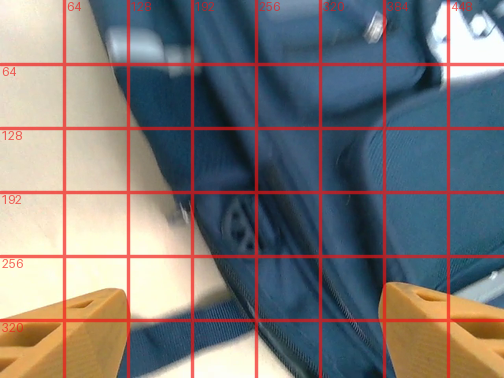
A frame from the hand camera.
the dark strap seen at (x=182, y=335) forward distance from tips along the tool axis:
0.043 m.
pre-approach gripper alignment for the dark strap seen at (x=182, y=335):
Left 0.037 m and down 0.071 m.
